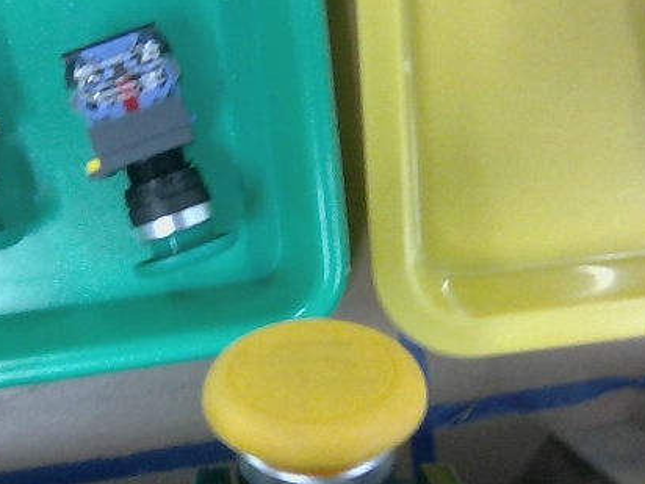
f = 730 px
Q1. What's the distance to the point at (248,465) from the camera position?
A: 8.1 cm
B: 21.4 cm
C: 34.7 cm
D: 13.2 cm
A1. D: 13.2 cm

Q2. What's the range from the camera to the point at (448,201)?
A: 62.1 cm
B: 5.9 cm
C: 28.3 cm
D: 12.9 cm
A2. C: 28.3 cm

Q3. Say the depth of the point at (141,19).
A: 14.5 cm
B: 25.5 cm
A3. B: 25.5 cm

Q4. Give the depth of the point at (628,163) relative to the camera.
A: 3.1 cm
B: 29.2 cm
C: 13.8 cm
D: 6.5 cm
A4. B: 29.2 cm

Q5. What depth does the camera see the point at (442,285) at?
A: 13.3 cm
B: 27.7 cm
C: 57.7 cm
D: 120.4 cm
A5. B: 27.7 cm

